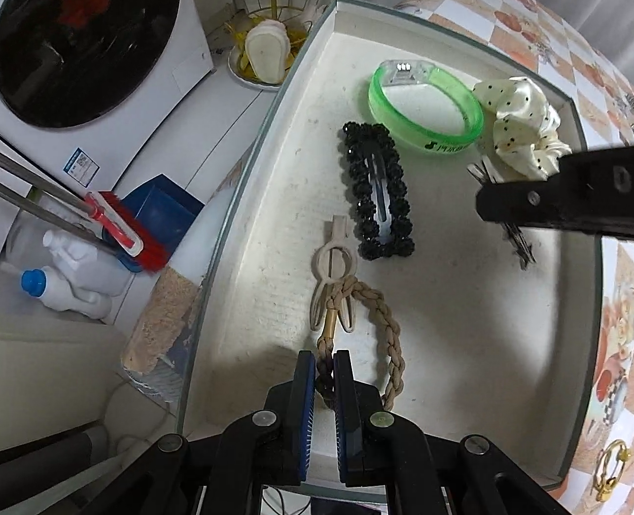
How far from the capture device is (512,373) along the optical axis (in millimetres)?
141

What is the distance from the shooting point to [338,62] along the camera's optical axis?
0.186 metres

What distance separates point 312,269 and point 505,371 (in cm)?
12.5

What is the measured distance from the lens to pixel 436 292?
149 mm

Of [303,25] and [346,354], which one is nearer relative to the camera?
[346,354]

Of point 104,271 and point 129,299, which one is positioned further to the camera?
point 129,299

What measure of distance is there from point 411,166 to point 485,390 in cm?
13.4

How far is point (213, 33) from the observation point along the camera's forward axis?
933mm

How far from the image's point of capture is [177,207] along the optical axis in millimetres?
754

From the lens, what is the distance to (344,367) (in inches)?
4.08

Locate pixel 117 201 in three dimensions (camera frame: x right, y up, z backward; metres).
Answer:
(-0.519, 0.156, -0.660)

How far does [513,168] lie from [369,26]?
0.151m

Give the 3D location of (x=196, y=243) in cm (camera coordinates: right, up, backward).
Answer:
(-6.8, 0.9, -16.2)

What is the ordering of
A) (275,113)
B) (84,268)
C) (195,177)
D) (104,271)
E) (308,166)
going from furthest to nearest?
1. (195,177)
2. (104,271)
3. (84,268)
4. (308,166)
5. (275,113)

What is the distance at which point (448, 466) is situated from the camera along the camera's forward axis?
5.7cm

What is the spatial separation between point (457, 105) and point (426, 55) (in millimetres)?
57

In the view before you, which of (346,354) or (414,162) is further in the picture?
(414,162)

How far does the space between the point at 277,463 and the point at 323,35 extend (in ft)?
0.767

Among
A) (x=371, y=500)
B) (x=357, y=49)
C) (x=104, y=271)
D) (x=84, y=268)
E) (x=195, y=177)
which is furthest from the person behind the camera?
(x=195, y=177)

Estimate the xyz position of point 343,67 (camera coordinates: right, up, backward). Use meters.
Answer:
(0.018, 0.135, -0.185)

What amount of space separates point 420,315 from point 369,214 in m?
0.057

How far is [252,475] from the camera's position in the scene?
53 millimetres

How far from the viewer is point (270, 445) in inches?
2.64
